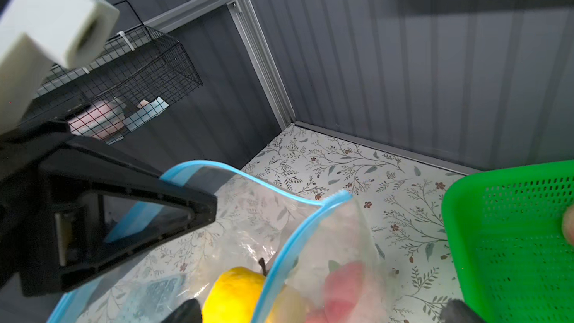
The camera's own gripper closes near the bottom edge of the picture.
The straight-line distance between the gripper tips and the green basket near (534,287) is 39.8cm.
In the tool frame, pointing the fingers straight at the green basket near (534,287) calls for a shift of 28.3cm to the right and 20.8cm down.
